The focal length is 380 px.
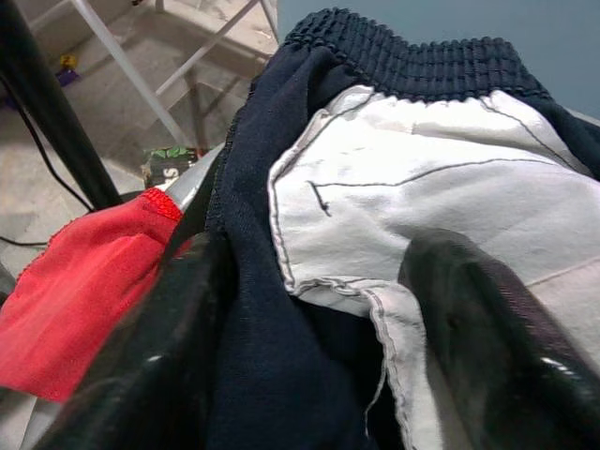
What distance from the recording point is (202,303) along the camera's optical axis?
7.0cm

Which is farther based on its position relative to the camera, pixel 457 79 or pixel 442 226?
pixel 457 79

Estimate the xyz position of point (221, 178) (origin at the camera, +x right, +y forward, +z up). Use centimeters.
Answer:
(-2.3, 10.8, 1.3)

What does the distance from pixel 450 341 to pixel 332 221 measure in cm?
4.1

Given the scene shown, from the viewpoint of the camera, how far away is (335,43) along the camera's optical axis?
0.13m

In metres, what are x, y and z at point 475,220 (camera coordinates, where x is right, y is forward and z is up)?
(0.045, 0.098, 0.001)

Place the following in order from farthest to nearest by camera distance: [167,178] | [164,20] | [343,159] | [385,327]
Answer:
[164,20]
[167,178]
[343,159]
[385,327]

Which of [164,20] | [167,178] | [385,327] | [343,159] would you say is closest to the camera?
[385,327]

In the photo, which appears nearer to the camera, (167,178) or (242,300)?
(242,300)

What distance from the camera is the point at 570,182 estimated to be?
0.313ft

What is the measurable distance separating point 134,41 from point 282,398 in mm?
1120

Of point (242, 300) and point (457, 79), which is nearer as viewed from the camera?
point (242, 300)

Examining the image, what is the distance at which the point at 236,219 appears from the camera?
98 millimetres

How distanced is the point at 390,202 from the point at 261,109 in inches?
2.05

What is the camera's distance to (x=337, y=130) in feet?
0.40

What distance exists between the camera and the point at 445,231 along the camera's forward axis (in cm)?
9.7

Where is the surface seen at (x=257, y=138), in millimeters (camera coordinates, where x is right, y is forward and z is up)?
(-13, 113, 25)

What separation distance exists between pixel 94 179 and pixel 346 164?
489mm

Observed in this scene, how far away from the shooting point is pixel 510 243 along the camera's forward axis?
3.71 inches

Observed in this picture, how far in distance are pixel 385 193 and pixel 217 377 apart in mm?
63

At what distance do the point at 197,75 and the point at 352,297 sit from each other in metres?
0.99

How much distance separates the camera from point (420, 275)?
9.0 centimetres

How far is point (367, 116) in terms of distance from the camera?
4.91 inches
